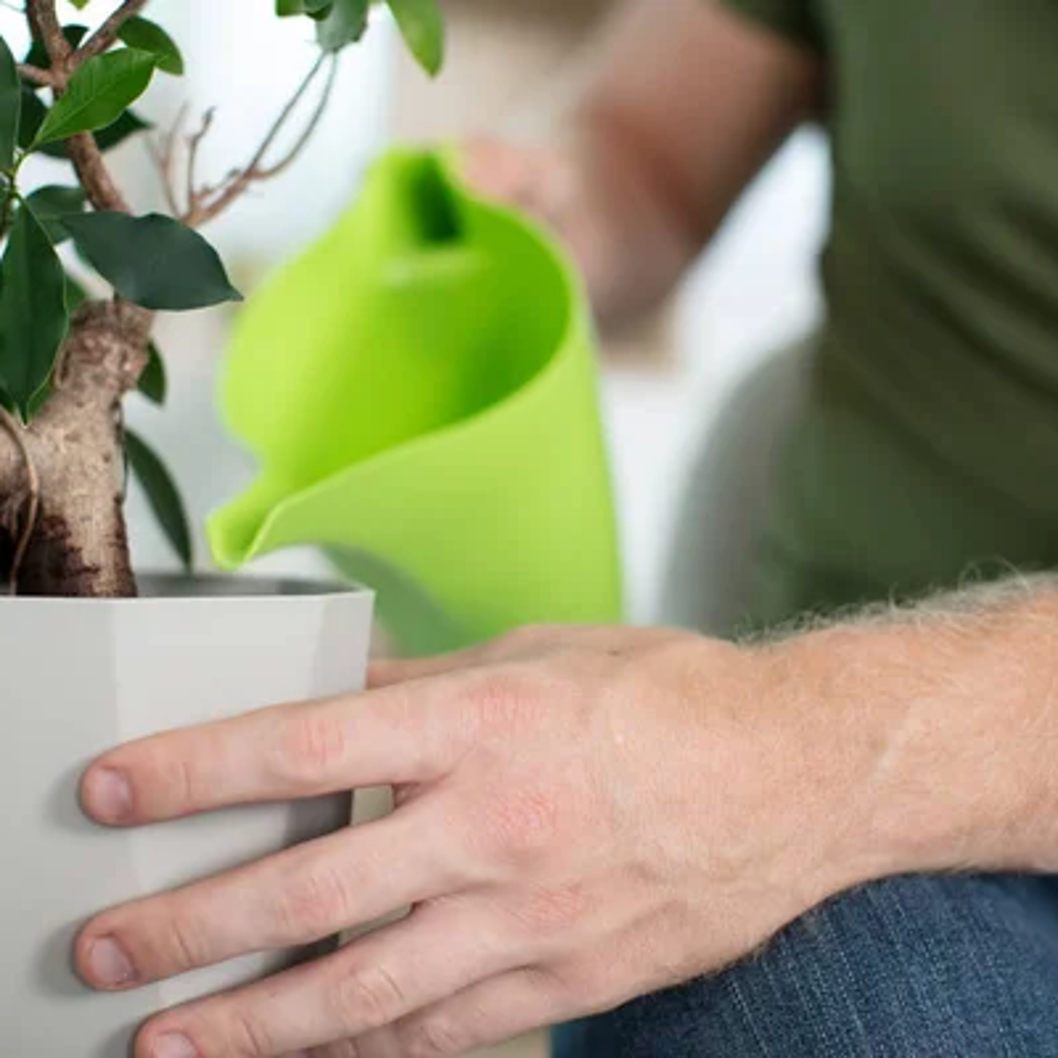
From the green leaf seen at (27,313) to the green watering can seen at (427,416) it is 31.5 cm.
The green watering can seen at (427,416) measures 13.1 cm across.
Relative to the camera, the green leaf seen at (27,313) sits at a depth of 48.7 cm.
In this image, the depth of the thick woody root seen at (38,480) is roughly 54.3 cm.
